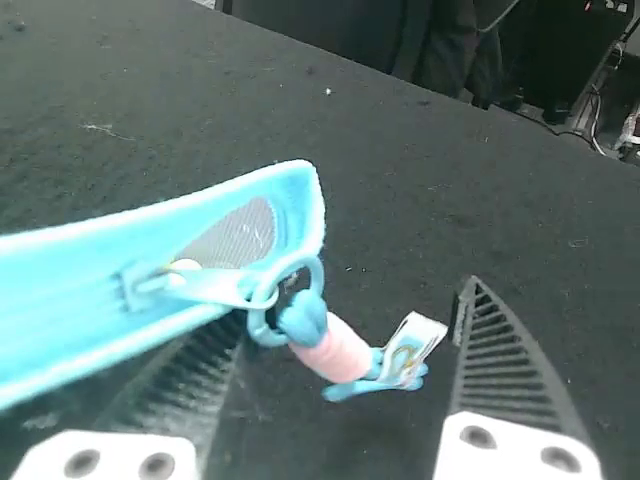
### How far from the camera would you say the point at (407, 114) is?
15.4 inches

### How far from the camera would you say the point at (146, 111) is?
14.9 inches

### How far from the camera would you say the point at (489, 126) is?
15.2 inches

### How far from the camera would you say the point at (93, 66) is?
16.5 inches

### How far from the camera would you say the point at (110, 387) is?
8.8 inches

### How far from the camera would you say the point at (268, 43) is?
17.8 inches

